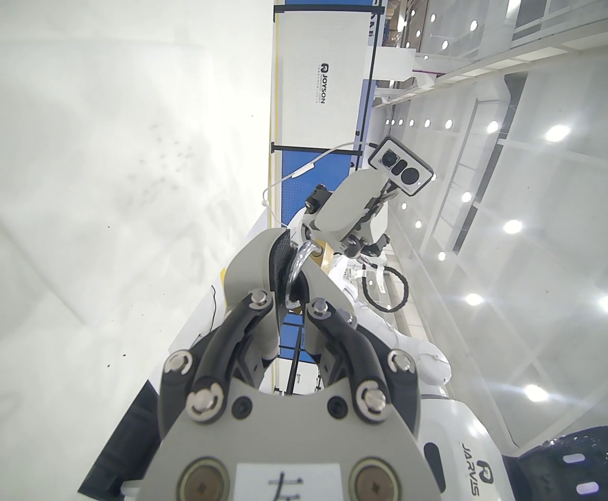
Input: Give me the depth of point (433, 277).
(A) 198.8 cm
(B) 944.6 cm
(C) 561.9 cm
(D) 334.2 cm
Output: B
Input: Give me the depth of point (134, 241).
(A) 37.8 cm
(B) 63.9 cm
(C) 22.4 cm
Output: C
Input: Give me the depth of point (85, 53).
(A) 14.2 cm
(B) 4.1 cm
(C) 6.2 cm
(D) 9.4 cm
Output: A
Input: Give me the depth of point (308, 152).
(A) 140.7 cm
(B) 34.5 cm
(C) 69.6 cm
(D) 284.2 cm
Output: D
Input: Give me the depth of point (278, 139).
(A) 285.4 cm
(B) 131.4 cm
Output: A
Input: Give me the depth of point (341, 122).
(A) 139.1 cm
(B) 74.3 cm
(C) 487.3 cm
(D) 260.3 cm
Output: D
